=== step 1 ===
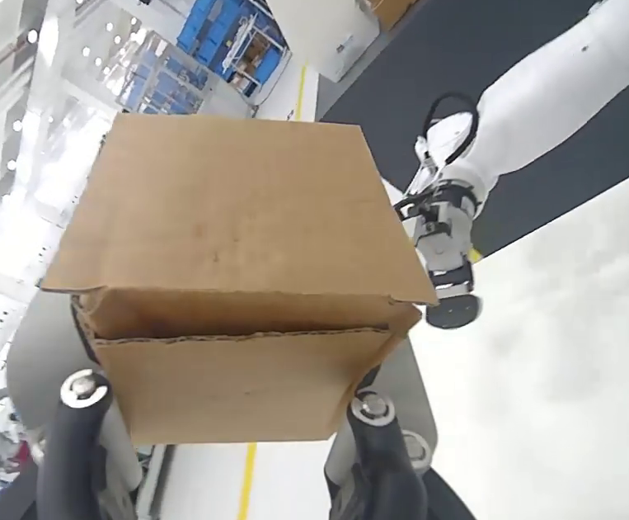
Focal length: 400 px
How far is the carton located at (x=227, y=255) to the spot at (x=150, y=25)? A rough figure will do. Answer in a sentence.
Going straight from the carton located at (x=227, y=255) to the spot at (x=150, y=25) covers 8.07 m.
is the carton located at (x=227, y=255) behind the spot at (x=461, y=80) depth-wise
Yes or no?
No.
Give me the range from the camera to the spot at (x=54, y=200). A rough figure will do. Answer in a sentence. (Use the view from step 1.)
The depth of the spot at (x=54, y=200) is 7.02 m.
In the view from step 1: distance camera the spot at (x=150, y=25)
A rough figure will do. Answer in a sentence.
The distance between the lens and the spot at (x=150, y=25) is 6.57 m.
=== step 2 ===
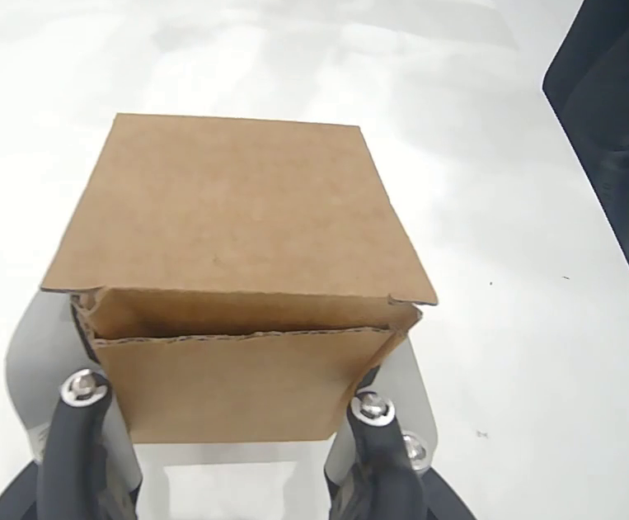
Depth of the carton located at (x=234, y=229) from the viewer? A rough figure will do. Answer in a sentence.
The range from the camera to the carton located at (x=234, y=229) is 0.09 m.
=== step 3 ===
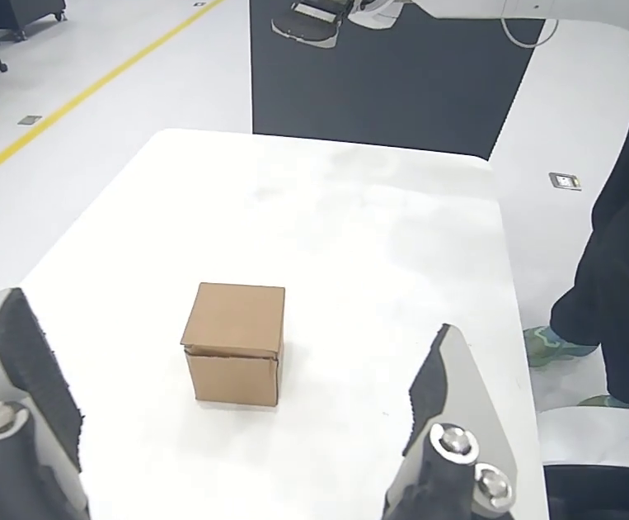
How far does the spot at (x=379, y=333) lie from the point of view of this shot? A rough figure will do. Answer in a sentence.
The distance from the camera to the spot at (x=379, y=333) is 0.44 m.
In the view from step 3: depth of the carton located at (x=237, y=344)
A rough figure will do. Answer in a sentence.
The depth of the carton located at (x=237, y=344) is 0.31 m.
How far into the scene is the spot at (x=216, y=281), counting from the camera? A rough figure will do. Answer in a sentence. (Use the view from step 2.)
In camera coordinates, the spot at (x=216, y=281) has a depth of 0.08 m.
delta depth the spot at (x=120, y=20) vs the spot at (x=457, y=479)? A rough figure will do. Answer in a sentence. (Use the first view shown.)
The front-to-back separation from the spot at (x=457, y=479) back to the spot at (x=120, y=20) is 6.32 m.
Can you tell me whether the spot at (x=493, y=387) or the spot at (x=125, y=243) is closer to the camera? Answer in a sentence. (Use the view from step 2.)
Looking at the spot at (x=493, y=387) and the spot at (x=125, y=243), what sits nearer the lens is the spot at (x=125, y=243).
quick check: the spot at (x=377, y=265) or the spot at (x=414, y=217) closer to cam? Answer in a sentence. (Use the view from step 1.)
Checking the spot at (x=377, y=265) against the spot at (x=414, y=217), the one with less depth is the spot at (x=377, y=265).
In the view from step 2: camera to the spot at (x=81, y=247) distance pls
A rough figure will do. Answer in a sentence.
The distance between the camera and the spot at (x=81, y=247) comes out to 0.08 m.
